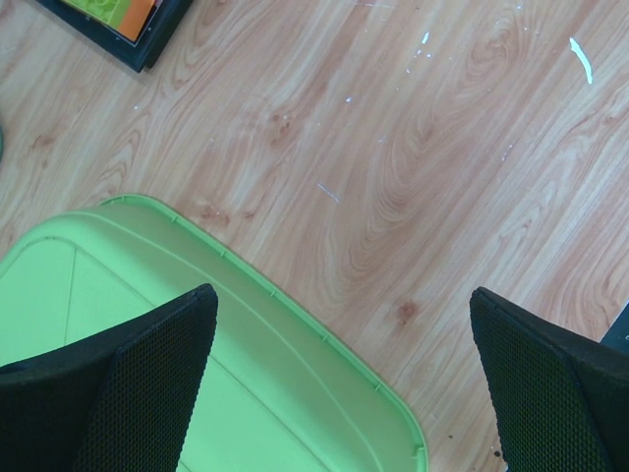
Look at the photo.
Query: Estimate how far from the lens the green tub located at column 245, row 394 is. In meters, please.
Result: About 0.247 meters.
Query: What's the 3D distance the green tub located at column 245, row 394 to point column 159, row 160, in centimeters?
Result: About 21.1 centimeters.
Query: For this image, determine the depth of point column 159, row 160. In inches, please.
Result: About 14.2 inches.
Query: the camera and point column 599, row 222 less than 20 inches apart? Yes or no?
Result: Yes.
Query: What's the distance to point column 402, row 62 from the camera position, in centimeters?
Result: About 30.7 centimeters.
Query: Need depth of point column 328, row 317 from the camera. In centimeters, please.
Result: About 31.6 centimeters.
